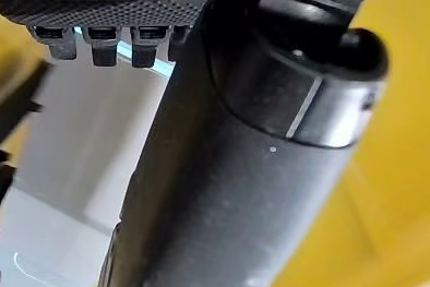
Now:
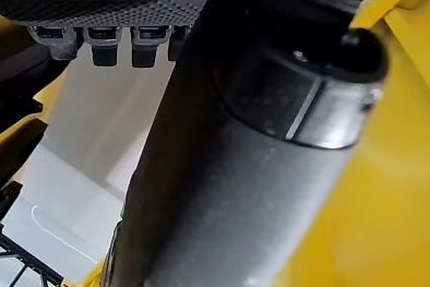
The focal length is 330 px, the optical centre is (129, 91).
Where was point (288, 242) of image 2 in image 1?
on the gripper
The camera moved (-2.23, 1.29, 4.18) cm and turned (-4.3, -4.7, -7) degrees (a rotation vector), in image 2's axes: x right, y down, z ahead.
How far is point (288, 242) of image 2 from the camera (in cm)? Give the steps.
In image 1: it moves with the camera, so can't triangulate
Estimated depth ~ 7.1 cm
